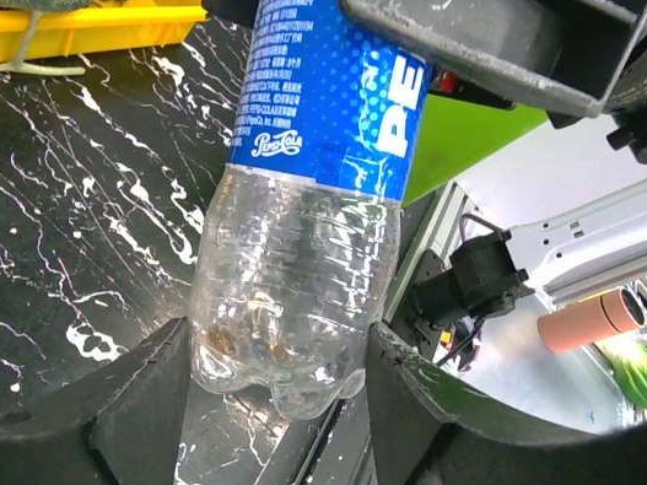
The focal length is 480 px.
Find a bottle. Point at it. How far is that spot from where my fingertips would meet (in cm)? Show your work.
Where the fingertips would meet: pixel (275, 333), depth ≈ 14.9 cm
Bottle: pixel (300, 241), depth ≈ 11.9 cm
Forward = object depth - fingertip depth = 11.9 - 14.9 = -3.0 cm
Right of the fingertips ≈ 0.6 cm
Down from the fingertips ≈ -2.7 cm
Distance = √(forward² + right² + down²) = √((-3.0)² + 0.6² + (-2.7)²) = 4.1 cm
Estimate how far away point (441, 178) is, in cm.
57.5
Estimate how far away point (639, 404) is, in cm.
88.1
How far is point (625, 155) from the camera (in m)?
0.726
